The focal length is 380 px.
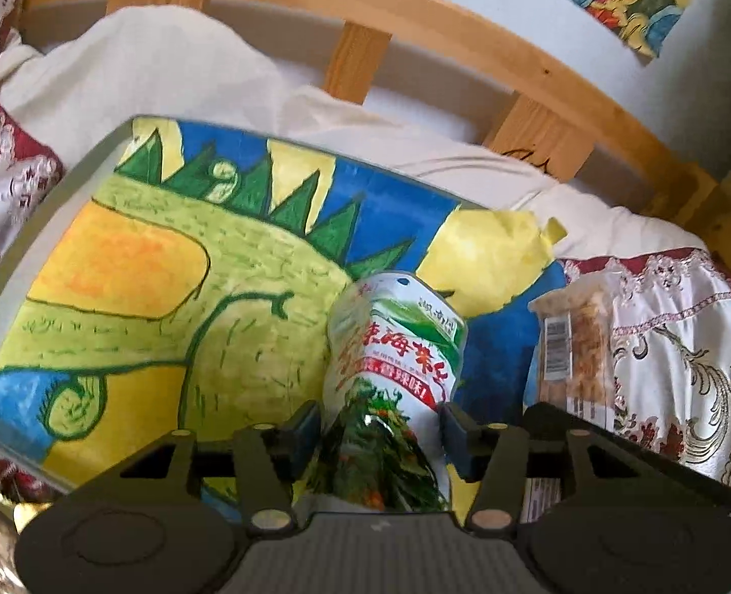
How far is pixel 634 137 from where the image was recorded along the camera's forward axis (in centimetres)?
33.6

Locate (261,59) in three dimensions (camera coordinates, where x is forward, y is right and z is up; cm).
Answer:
(26.4, -8.9, 20.2)

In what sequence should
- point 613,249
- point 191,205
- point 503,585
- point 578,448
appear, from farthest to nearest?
point 613,249 > point 191,205 > point 578,448 > point 503,585

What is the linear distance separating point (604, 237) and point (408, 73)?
10.19 inches

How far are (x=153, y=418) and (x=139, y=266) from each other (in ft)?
0.314

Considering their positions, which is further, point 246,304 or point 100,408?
point 246,304

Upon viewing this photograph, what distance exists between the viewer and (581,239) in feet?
1.026

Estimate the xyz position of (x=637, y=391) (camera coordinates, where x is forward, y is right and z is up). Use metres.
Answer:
(0.246, 0.226, -0.076)

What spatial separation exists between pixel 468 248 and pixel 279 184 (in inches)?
5.89

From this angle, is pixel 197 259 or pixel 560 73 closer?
pixel 197 259

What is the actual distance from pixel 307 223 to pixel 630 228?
33.9cm

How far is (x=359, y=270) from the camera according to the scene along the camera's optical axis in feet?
0.812

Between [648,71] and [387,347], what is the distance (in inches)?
20.19

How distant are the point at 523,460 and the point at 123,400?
0.586ft

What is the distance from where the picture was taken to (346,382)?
0.479ft

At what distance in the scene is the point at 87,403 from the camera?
14.7cm

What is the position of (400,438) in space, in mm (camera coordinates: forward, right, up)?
(127, 12, -50)

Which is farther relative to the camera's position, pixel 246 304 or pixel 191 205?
pixel 191 205

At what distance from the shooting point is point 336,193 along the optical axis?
0.883ft

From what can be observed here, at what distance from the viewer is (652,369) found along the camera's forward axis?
25.1 centimetres

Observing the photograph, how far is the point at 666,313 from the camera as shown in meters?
0.275

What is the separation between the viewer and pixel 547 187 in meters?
0.336

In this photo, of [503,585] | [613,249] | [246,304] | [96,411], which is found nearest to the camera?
[503,585]
